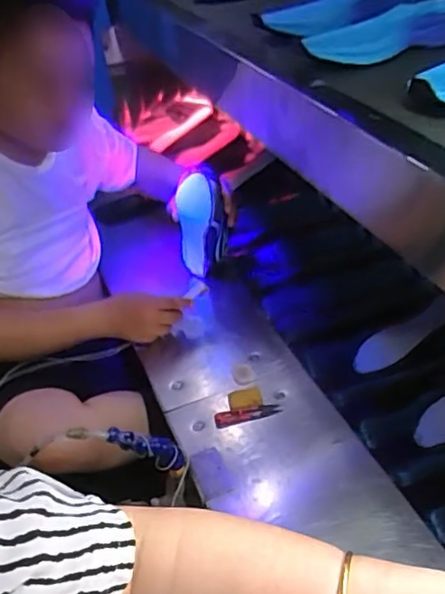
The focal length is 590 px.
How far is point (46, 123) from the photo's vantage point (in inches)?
39.03

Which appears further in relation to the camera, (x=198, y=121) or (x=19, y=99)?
(x=198, y=121)

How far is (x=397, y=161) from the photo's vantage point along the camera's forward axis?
650 millimetres

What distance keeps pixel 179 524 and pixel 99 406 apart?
2.306ft

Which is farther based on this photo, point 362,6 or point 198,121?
point 198,121

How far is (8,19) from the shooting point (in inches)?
36.96

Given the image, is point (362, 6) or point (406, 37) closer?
point (406, 37)

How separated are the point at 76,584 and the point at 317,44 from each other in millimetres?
756

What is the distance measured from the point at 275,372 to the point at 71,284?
1.482 ft

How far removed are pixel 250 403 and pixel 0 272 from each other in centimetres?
50.9

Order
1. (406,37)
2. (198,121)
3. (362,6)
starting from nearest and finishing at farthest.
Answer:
1. (406,37)
2. (362,6)
3. (198,121)

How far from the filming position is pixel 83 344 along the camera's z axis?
3.589 feet

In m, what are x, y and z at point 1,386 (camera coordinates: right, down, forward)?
(-0.395, 0.173, 1.090)

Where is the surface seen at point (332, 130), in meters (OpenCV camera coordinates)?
(0.127, -0.176, 0.708)

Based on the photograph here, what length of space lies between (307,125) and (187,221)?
1.489ft

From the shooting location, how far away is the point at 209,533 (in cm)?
31.1

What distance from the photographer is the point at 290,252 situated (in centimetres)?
139.0

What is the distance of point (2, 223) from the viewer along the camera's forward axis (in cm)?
107.4

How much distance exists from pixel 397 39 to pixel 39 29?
0.477 meters

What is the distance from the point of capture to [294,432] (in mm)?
859

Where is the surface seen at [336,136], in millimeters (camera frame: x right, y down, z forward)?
(132, -171, 708)

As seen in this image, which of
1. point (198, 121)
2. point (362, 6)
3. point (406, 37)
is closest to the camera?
point (406, 37)

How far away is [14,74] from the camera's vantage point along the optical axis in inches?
38.01
